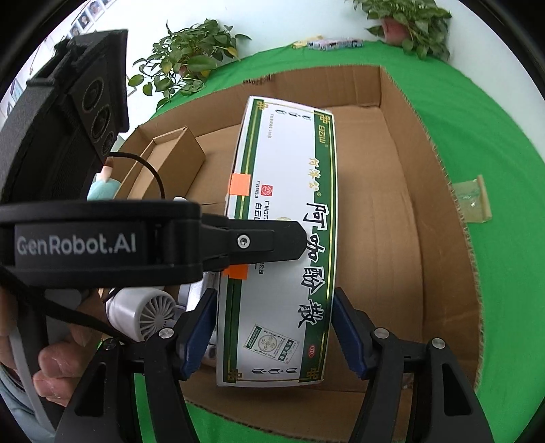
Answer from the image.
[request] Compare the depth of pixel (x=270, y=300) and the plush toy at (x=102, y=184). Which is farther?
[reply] The plush toy at (x=102, y=184).
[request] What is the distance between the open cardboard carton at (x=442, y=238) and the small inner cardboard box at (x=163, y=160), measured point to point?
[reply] 31.0 cm.
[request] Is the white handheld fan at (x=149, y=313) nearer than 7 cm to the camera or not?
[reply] No.
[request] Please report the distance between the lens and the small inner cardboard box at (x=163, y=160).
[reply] 23.6 cm.
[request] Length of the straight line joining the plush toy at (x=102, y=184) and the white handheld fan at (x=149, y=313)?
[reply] 22.5 cm.
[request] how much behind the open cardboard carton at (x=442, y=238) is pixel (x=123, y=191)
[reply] 13.7 cm.
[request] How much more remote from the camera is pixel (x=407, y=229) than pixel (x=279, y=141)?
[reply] 5.1 cm.
